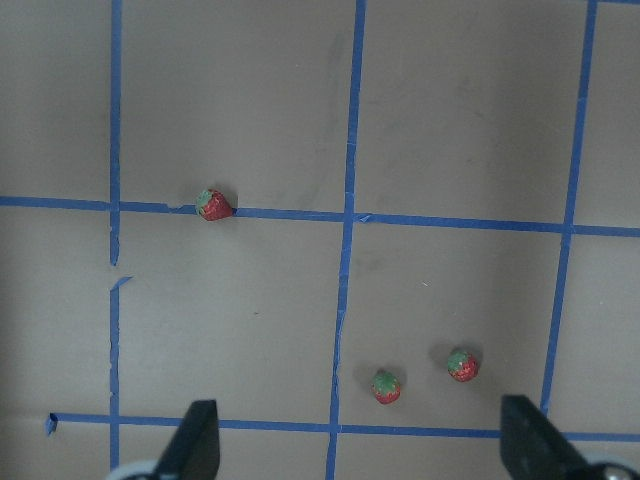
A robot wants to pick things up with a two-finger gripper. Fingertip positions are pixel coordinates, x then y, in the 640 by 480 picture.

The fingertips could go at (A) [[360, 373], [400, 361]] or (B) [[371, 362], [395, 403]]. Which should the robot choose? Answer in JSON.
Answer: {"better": "B", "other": "slips"}

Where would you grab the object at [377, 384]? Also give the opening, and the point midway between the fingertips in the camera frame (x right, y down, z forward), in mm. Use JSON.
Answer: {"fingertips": [[363, 390], [405, 375]], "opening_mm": 49, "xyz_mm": [69, 154, 507]}

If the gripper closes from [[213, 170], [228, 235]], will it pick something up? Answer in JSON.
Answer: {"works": true}

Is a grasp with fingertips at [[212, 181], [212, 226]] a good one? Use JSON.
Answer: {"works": true}

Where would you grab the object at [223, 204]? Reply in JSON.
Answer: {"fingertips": [[207, 179], [222, 228]]}

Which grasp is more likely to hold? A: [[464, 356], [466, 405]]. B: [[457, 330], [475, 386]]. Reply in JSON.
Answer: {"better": "B", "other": "finger_hits_object"}

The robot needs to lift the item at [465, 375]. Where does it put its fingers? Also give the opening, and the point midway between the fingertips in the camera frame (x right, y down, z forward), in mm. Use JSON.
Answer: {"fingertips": [[440, 375], [477, 347]], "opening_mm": 50, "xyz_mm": [150, 131, 507]}

